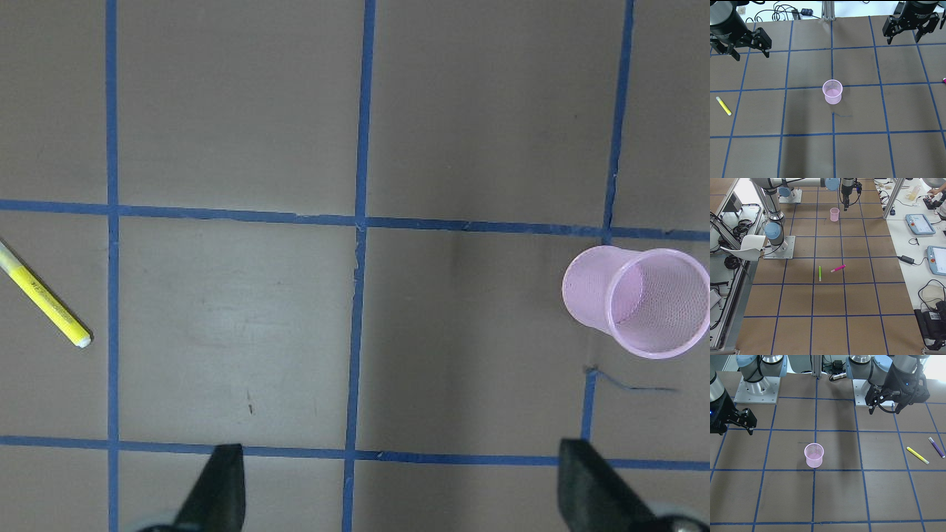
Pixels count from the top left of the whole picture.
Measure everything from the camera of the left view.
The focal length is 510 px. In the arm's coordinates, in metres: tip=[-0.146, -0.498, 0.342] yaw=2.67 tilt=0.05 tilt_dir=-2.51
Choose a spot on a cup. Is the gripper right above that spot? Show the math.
Cup: at (637, 303)
Going straight down, the gripper lands at: (365, 301)
Error right in the image ≈ 0.270 m
Error up in the image ≈ -0.006 m
Image right, in the arm's axes = (cos(yaw), sin(yaw)) = (cos(2.67), sin(2.67)) = (-0.891, 0.454)
Image up, in the arm's axes = (-sin(yaw), cos(yaw)) = (-0.454, -0.891)
Move = error right · image right + error up · image up = 0.270 · (-0.891, 0.454) + (-0.006) · (-0.454, -0.891) = (-0.238, 0.128) m
New position = tip + move = (-0.146, -0.498) + (-0.238, 0.128) = (-0.384, -0.370) m
Distance to move = √((-0.238)² + 0.128²) = 0.270 m
Lined up (within 0.02 m)? 0.270 ≥ 0.02, so no
